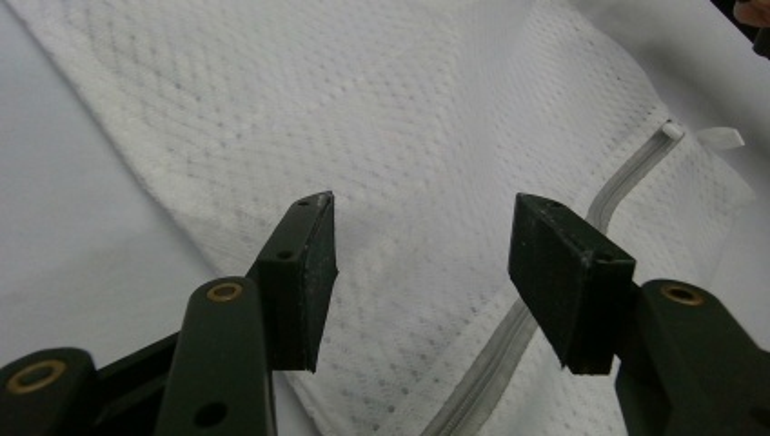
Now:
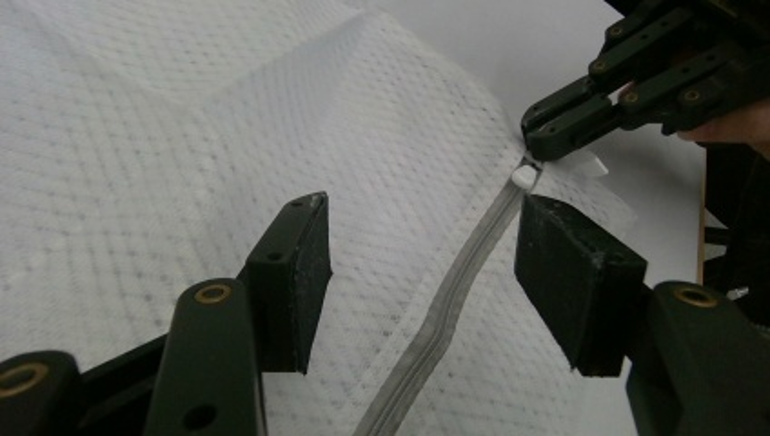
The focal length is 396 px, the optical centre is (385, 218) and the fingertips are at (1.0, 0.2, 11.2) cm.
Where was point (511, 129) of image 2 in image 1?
[659, 95]
